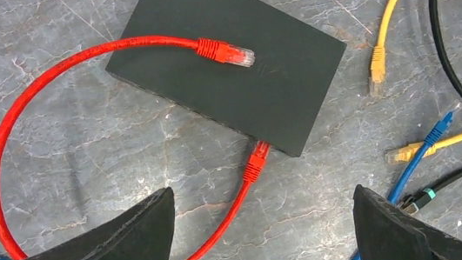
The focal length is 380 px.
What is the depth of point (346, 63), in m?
0.329
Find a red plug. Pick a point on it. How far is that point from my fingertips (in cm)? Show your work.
Where the fingertips would meet: pixel (264, 196), depth ≈ 14.9 cm
Red plug: pixel (216, 50), depth ≈ 27.2 cm
Forward = object depth - fingertip depth = 27.2 - 14.9 = 12.3 cm
Right of the fingertips ≈ -3.7 cm
Down from the fingertips ≈ -9.0 cm
Total distance = √(forward² + right² + down²) = √(12.3² + (-3.7)² + (-9.0)²) = 15.7 cm
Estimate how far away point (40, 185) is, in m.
0.284
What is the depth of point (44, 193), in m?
0.285
